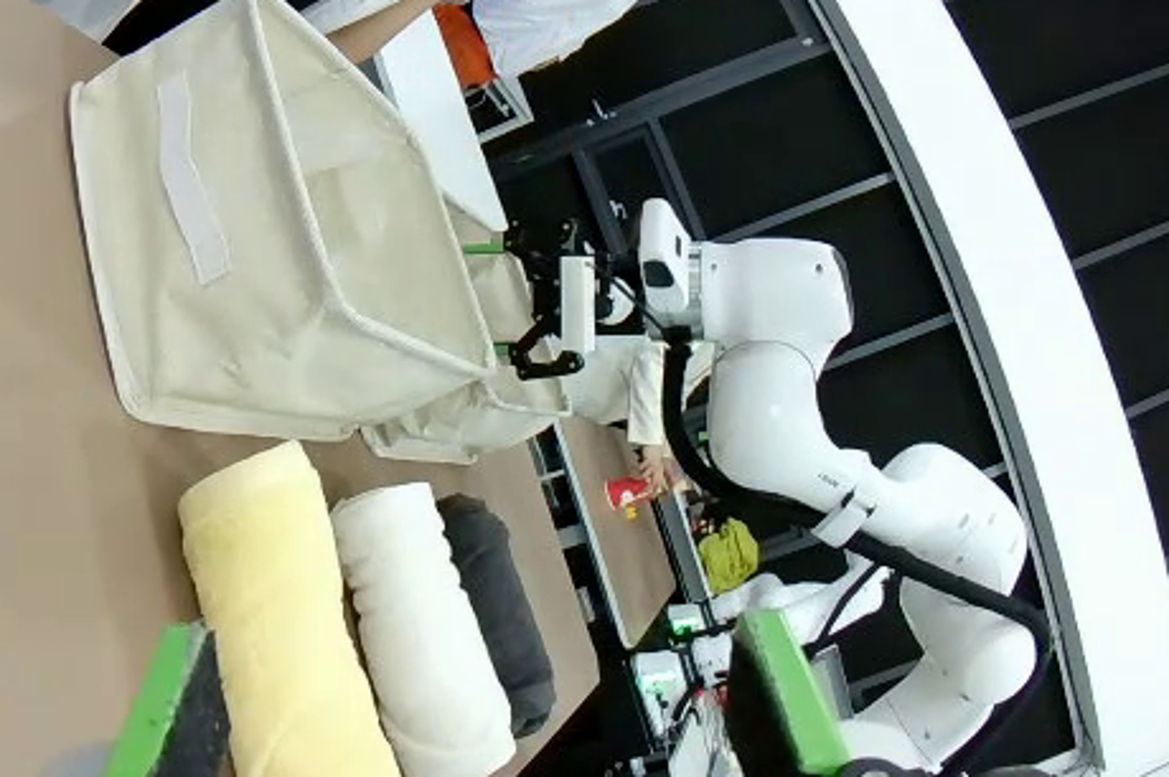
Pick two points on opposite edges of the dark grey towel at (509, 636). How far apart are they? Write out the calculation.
True size ≈ 20.5 cm
Endpoints: (464, 497), (539, 726)
Size in the image = √((539 − 464)² + (726 − 497)²) = 241 px
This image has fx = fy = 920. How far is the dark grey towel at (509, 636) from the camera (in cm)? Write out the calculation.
Distance = focal length × true size / size in the image = 920 × 20.5 / 241 = 78.3 cm
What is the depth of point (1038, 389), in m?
3.772
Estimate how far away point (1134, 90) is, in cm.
364.1
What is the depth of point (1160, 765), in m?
3.171
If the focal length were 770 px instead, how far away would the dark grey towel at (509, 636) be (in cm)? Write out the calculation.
Distance = focal length × true size / size in the image = 770 × 20.5 / 241 = 65.5 cm
